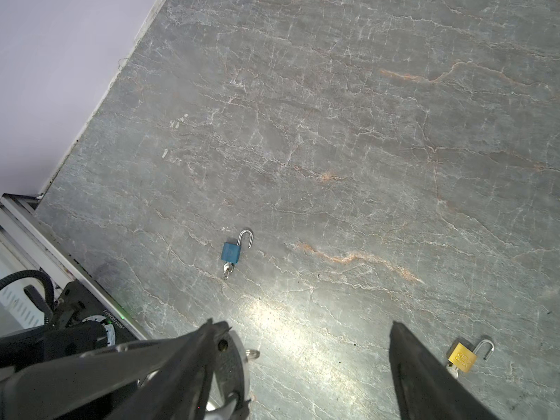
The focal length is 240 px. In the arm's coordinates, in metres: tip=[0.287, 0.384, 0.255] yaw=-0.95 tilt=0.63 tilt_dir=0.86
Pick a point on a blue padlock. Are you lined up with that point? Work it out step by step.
Blue padlock: pixel (230, 251)
Where the gripper would land if lowered vertically: (328, 266)
Offset right in the picture: about -0.143 m
Offset up in the picture: about 0.019 m
Picture right, in the arm's axes = (cos(yaw), sin(yaw)) = (cos(-0.95), sin(-0.95)) = (0.582, -0.813)
Picture up, in the arm's axes = (-sin(yaw), cos(yaw)) = (0.813, 0.582)
Move = offset right * picture right + offset up * picture up = -0.143 * (0.582, -0.813) + 0.019 * (0.813, 0.582) = (-0.068, 0.127) m
New position = tip + move = (0.287, 0.384) + (-0.068, 0.127) = (0.219, 0.511) m
Length of the move = sqrt((-0.068)^2 + 0.127^2) = 0.144 m
Lined up (within 0.02 m)? 0.144 >= 0.02, so no
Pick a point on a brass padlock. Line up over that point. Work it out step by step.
Brass padlock: pixel (463, 358)
Where the gripper would land if lowered vertically: (328, 266)
Offset right in the picture: about 0.160 m
Offset up in the picture: about -0.099 m
Picture right, in the arm's axes = (cos(yaw), sin(yaw)) = (cos(-0.95), sin(-0.95)) = (0.582, -0.813)
Picture up, in the arm's axes = (-sin(yaw), cos(yaw)) = (0.813, 0.582)
Move = offset right * picture right + offset up * picture up = 0.160 * (0.582, -0.813) + (-0.099) * (0.813, 0.582) = (0.013, -0.188) m
New position = tip + move = (0.287, 0.384) + (0.013, -0.188) = (0.300, 0.196) m
Length of the move = sqrt(0.013^2 + (-0.188)^2) = 0.188 m
Lined up to begin with (within 0.02 m)? 0.188 >= 0.02, so no
